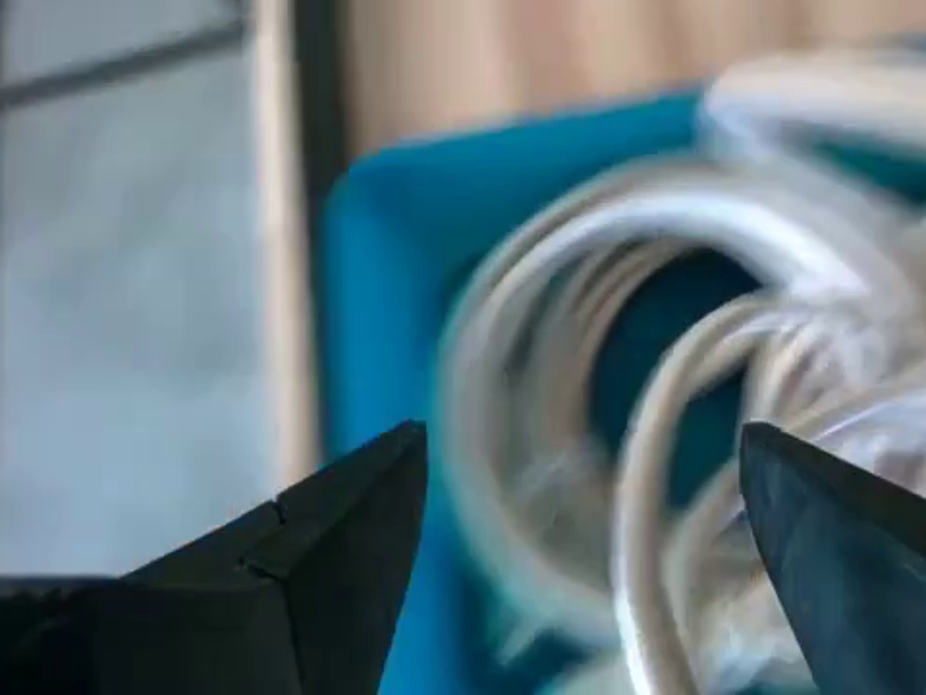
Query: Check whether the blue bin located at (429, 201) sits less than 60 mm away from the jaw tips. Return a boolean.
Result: False
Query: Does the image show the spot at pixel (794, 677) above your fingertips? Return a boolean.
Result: False
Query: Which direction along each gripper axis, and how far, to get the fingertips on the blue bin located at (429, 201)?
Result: 45 mm to the left; 34 mm up; 103 mm forward
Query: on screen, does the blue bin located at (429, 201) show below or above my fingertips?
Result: Above
